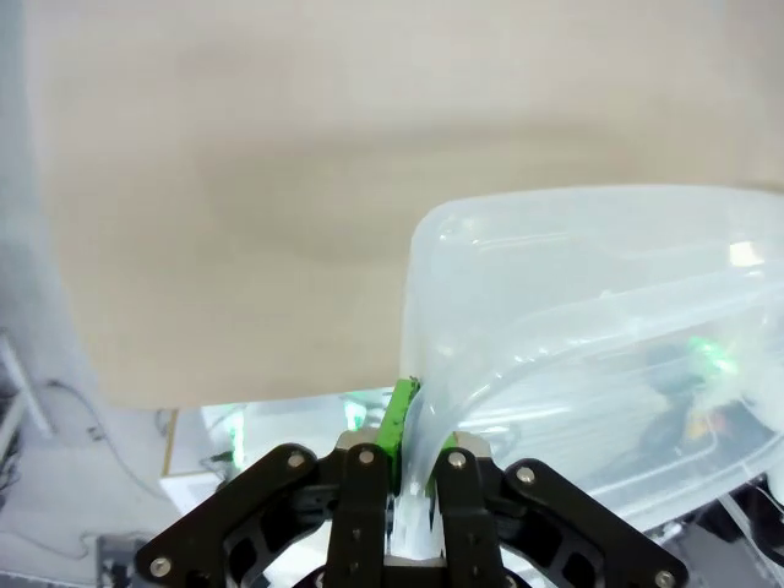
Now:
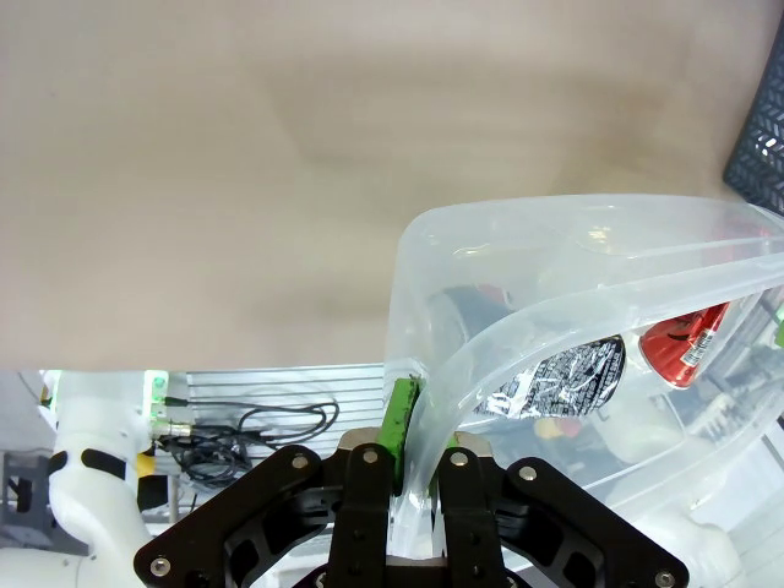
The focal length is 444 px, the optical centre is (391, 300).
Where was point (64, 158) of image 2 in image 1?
[357, 136]
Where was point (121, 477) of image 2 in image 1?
hidden
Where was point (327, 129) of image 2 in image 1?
[594, 119]
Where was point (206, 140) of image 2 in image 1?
[504, 125]
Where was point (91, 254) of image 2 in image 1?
[370, 246]
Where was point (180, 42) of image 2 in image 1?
[485, 31]
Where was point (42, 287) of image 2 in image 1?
[297, 291]
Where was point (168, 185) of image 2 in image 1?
[466, 169]
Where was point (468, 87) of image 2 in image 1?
[678, 86]
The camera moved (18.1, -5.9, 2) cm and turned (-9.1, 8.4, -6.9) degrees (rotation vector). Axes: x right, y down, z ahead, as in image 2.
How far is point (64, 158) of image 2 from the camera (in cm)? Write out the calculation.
In image 1: (357, 136)
Lens distortion: too large to triangulate
Depth ≈ 23.8 cm
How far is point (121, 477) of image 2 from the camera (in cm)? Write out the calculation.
In image 1: hidden, so can't triangulate
Depth ≈ 40.8 cm
